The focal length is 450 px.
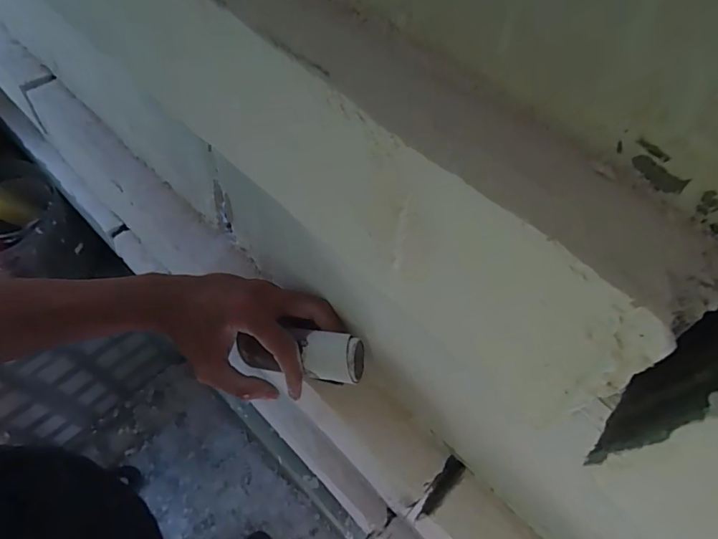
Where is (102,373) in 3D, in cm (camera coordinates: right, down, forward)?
(-67.8, 27.5, 119.3)

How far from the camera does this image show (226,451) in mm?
1326

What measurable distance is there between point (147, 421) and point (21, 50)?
1.079 meters

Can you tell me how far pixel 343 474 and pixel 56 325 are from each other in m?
0.409

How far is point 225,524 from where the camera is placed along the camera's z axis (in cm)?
123.3

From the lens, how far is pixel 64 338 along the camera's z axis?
0.350 metres

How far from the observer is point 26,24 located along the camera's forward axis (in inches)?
20.20

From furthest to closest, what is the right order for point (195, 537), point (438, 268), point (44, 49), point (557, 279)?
point (195, 537) → point (44, 49) → point (438, 268) → point (557, 279)

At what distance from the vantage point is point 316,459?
2.049 ft

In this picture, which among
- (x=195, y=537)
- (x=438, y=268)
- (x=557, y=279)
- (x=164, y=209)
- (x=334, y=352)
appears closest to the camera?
(x=557, y=279)

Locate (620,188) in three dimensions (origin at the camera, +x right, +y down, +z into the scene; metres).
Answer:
(0.074, -0.023, 0.128)

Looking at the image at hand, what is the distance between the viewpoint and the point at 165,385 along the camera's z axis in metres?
1.390

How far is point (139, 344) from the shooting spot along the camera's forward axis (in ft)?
4.028

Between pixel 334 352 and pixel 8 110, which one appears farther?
pixel 8 110

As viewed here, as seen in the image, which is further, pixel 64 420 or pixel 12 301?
pixel 64 420

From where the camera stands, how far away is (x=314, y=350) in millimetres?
336

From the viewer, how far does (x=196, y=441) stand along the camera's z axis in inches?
52.38

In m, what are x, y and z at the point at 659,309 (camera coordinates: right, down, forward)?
(0.071, 0.010, 0.107)

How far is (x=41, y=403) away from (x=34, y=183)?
0.571 meters

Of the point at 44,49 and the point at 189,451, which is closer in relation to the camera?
the point at 44,49

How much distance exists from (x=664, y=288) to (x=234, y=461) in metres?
1.398

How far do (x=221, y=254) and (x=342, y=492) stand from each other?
37.7 cm

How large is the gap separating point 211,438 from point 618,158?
141.6 centimetres
